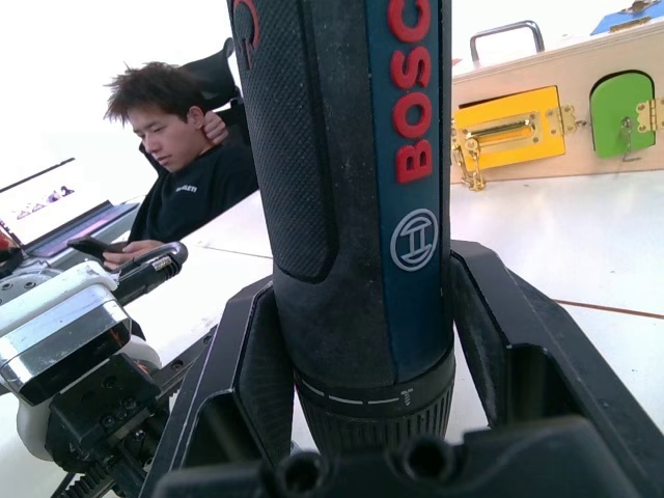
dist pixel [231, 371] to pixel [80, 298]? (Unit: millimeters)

108 mm

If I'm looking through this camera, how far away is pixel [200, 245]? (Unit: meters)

0.563 m

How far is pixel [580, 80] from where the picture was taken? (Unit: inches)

13.3 in

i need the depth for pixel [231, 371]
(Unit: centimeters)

6.5 cm

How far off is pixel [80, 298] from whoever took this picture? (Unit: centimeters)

14.3 cm

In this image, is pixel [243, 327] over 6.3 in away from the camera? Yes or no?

no

